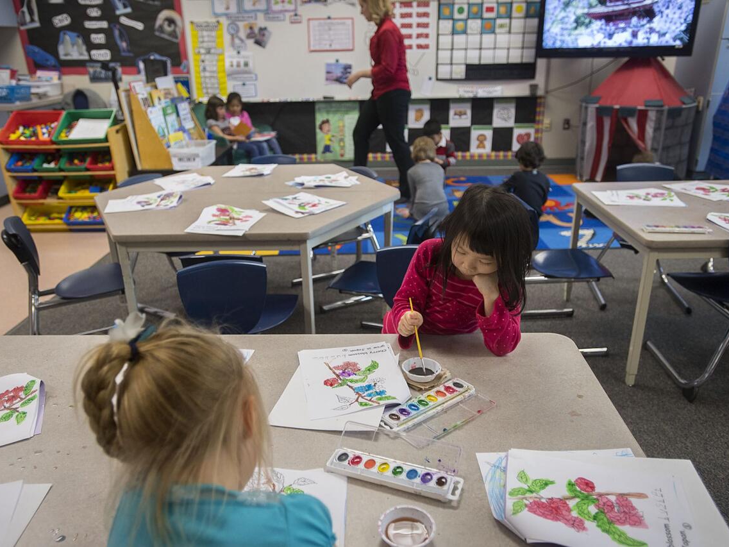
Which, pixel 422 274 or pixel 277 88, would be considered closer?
pixel 422 274

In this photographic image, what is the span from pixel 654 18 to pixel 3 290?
5356mm

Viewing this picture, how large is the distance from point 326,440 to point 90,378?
51 centimetres

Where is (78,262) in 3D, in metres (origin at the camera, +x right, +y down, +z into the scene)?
(-1.89, -0.07, 3.79)

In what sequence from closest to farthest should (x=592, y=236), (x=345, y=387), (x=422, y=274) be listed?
1. (x=345, y=387)
2. (x=422, y=274)
3. (x=592, y=236)

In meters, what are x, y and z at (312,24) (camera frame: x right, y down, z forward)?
(-0.48, -2.32, 5.32)

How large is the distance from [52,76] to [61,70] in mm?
134

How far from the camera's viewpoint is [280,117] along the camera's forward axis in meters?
5.67

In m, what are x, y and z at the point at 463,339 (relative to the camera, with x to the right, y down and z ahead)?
(0.25, 0.16, 1.42)

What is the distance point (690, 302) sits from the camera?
10.1 feet

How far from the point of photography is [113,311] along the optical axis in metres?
3.17

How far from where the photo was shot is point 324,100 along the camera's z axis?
5.52 m

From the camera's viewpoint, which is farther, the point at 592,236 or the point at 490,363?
the point at 592,236

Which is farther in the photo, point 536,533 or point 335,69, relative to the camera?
point 335,69

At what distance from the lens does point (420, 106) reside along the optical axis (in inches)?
220

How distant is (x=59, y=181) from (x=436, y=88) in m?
3.41

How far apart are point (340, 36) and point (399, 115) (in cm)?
143

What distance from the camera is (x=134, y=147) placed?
438cm

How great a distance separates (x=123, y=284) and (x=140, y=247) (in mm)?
442

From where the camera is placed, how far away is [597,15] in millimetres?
4977

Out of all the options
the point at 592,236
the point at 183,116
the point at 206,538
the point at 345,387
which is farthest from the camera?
the point at 183,116

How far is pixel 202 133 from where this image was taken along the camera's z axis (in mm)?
5015

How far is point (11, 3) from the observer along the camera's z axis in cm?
544
